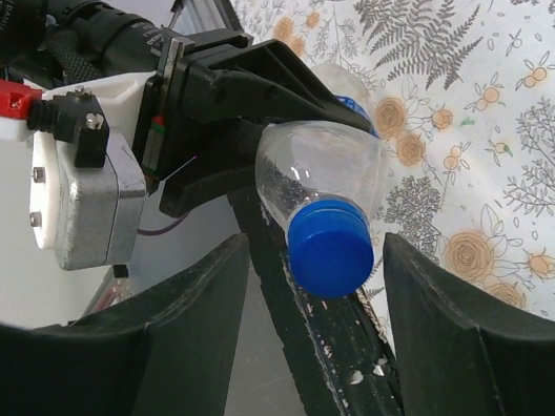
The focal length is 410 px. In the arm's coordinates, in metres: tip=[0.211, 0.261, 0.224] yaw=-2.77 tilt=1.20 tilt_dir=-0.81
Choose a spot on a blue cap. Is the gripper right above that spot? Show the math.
Blue cap: pixel (327, 236)
Where the gripper would land: (316, 241)
Gap right in the image ≈ 0.013 m
Gap up in the image ≈ 0.000 m
Image right, in the arm's axes = (cos(yaw), sin(yaw)) = (cos(-2.77), sin(-2.77)) = (-0.932, -0.363)
Image up, in the arm's axes = (-sin(yaw), cos(yaw)) = (0.363, -0.932)
Move = gap right × image right + gap up × image up = 0.013 × (-0.932, -0.363) + 0.000 × (0.363, -0.932) = (-0.012, -0.005) m
Goal = tip + move = (0.211, 0.261) + (-0.012, -0.005) = (0.199, 0.256) m
Distance to move = √((-0.012)² + (-0.005)²) = 0.013 m
Lined up (within 0.02 m)? 0.013 < 0.02, so yes
